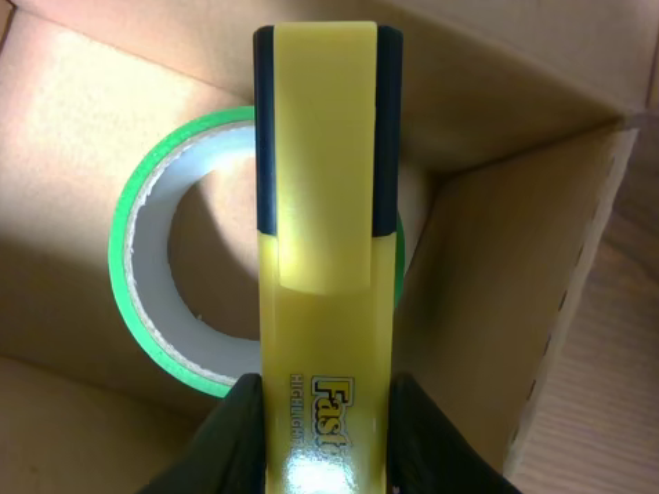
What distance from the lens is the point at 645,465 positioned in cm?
21.5

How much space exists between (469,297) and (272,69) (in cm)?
9.5

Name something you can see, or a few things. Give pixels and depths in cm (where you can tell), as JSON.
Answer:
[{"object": "yellow highlighter", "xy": [319, 178], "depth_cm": 7.4}, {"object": "green tape roll", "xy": [166, 268]}]

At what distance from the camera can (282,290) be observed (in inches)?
3.07

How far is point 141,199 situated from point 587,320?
197 millimetres

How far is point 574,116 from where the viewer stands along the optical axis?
103 millimetres

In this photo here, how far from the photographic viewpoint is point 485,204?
0.146 m

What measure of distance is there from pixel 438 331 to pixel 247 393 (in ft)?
0.277

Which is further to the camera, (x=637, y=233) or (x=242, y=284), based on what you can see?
(x=637, y=233)

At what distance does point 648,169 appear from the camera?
0.687ft

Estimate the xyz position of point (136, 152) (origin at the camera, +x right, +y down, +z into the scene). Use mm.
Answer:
(-76, -37, 175)

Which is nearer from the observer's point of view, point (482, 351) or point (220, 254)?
point (482, 351)

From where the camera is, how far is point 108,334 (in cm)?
17.6

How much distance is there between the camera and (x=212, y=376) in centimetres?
12.9

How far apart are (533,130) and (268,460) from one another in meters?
0.102

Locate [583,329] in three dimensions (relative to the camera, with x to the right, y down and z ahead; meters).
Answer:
(0.117, 0.038, 0.208)

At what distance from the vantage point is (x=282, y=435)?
8.2 centimetres

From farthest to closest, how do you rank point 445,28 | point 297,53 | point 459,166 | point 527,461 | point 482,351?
point 527,461 > point 459,166 > point 482,351 > point 445,28 > point 297,53
